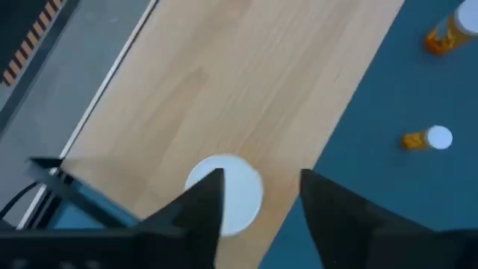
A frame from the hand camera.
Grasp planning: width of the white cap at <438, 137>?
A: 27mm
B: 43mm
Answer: A
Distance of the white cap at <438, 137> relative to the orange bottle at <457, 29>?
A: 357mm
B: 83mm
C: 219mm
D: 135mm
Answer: D
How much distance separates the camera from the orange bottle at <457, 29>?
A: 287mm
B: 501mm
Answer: A
